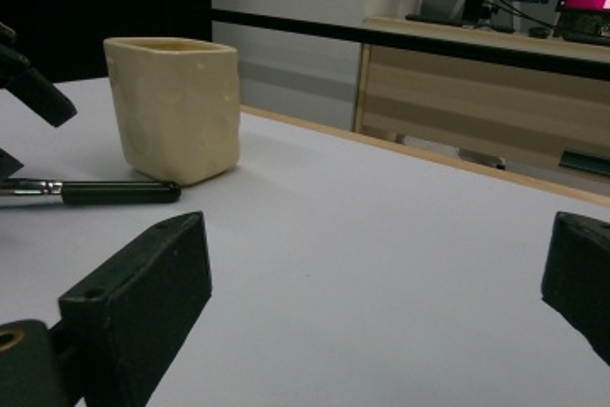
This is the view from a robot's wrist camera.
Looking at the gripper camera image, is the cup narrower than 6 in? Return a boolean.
True
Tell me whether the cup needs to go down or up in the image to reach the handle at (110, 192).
Down
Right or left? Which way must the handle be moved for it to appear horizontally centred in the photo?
Right
